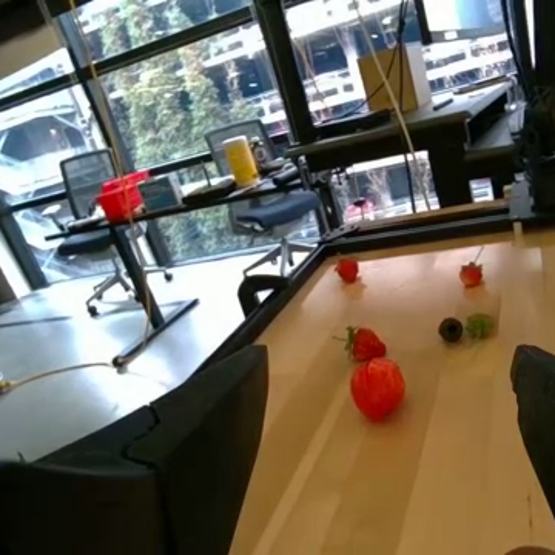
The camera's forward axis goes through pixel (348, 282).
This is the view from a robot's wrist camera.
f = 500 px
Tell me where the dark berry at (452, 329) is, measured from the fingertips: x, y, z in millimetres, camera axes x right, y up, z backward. (95, -28, -395)
